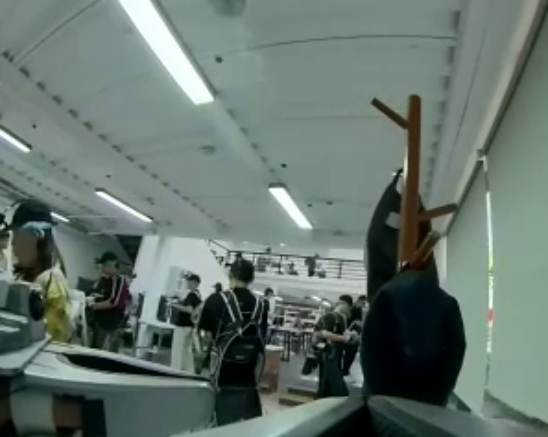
**Question:** Quick one: depth of the spot at pixel [218, 56] (cm)? Answer in a sentence.
**Answer:** I'd say 202 centimeters.

**Question:** Tell me the distance between the spot at pixel [113, 225] and the spot at pixel [428, 161]. (Unit: cm) Tell me briefly.
**Answer:** ~582 centimeters

**Question:** Who's closer to the camera, the spot at pixel [270, 382] or the spot at pixel [113, 225]? Tell me briefly.
**Answer:** Going with the spot at pixel [270, 382].

**Question:** Does the spot at pixel [486, 28] fall at a range of less than 60 centimeters from the camera?
**Answer:** No

**Question:** Ranking the spot at pixel [428, 161] and the spot at pixel [178, 174] by distance from the camera, which comes out farther? Answer in a sentence.
**Answer:** The spot at pixel [178, 174] is further away.

**Question:** Measure the spot at pixel [486, 28] to the spot at pixel [218, 56], straight line. (Unit: cm) Answer in a sentence.
**Answer:** I get 173 centimeters.

**Question:** Let me know the depth of the spot at pixel [517, 399]. (Unit: cm) Answer in a sentence.
**Answer:** The camera is 74 centimeters from the spot at pixel [517, 399].

**Question:** What's the distance between the spot at pixel [178, 174] and the spot at pixel [517, 399] (cm)? Tell me briefly.
**Answer:** About 425 centimeters apart.

